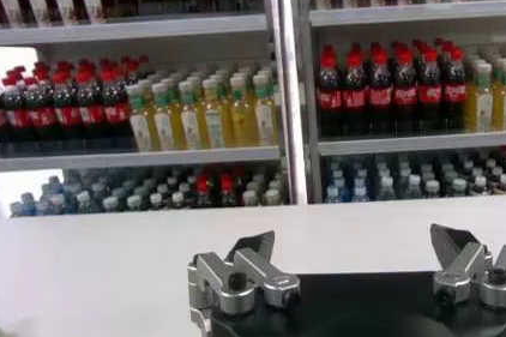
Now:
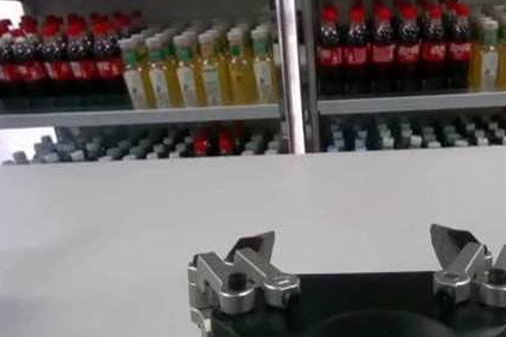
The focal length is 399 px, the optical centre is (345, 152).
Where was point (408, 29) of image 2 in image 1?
[404, 72]
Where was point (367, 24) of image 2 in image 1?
[365, 68]
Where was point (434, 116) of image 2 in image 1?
[433, 155]
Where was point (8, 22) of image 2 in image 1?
[23, 69]
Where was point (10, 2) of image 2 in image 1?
[25, 50]
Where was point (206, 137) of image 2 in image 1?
[209, 177]
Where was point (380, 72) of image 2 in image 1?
[378, 114]
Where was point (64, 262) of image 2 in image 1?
[66, 323]
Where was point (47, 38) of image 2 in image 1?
[58, 85]
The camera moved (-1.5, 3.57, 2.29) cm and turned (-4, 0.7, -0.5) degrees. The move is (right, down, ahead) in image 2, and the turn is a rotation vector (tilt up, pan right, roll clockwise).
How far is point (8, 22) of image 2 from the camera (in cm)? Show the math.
Same point in image 1: (23, 69)
Lens distortion: small
Corrected for the turn = (23, 69) rotated by (4, -0.7, 0.5) degrees = (10, 36)
Disparity in y = 36 - 22 = 14 px
Pixels from centre = 36 - 152 = -116 px
Depth = (focal length × move down - pixels from centre × move ahead) / disparity = (399 × 3.57 - (-116) × 2.29) / 14 = (1424.43 - (-265.64)) / 14 = 1690.07 / 14 = 120.7 cm
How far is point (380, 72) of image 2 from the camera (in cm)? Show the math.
Same point in image 1: (378, 114)
Lens distortion: small
Corrected for the turn = (378, 114) rotated by (4, -0.7, 0.5) degrees = (374, 86)
Disparity in y = 86 - 72 = 14 px
Pixels from centre = 86 - 152 = -66 px
Depth = (focal length × move down - pixels from centre × move ahead) / disparity = (399 × 3.57 - (-66) × 2.29) / 14 = (1424.43 - (-151.14)) / 14 = 1575.57 / 14 = 112.5 cm
